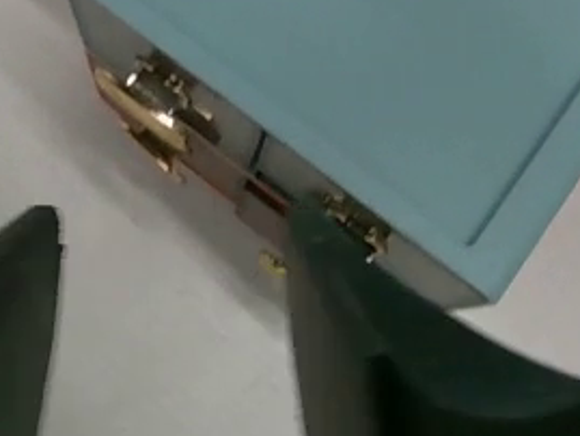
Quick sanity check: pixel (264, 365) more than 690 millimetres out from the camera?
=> No.
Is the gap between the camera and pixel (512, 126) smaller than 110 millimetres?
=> No.
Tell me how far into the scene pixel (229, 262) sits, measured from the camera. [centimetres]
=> 39.0 centimetres.
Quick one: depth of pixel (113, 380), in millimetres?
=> 376 millimetres.
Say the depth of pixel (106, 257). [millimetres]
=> 383 millimetres.
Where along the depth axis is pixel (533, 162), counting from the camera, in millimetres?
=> 257 millimetres.
